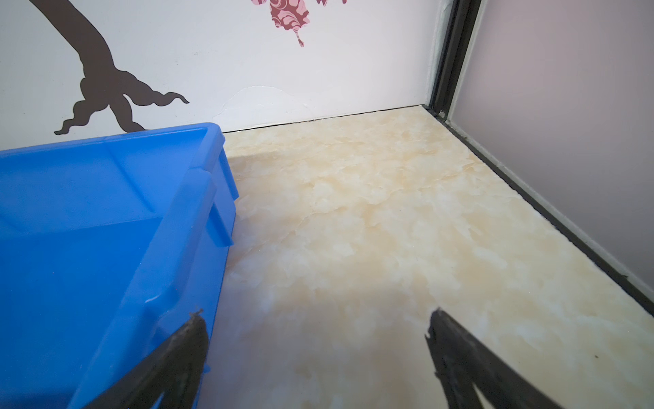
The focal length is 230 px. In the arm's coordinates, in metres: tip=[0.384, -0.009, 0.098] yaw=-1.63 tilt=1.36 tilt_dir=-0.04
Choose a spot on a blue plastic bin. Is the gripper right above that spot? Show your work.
Blue plastic bin: at (119, 212)
Where the gripper would land: (327, 386)
Error right in the image ≈ -0.226 m
Error up in the image ≈ 0.150 m
Image right, in the arm's axes = (cos(yaw), sin(yaw)) = (cos(-1.63), sin(-1.63)) = (-0.059, -0.998)
Image up, in the arm's axes = (-sin(yaw), cos(yaw)) = (0.998, -0.059)
Move = error right × image right + error up × image up = -0.226 × (-0.059, -0.998) + 0.150 × (0.998, -0.059) = (0.163, 0.217) m
Goal = tip + move = (0.384, -0.009) + (0.163, 0.217) = (0.547, 0.208) m
Distance to move = √(0.163² + 0.217²) = 0.271 m
Lined up (within 0.02 m)? 0.271 ≥ 0.02, so no
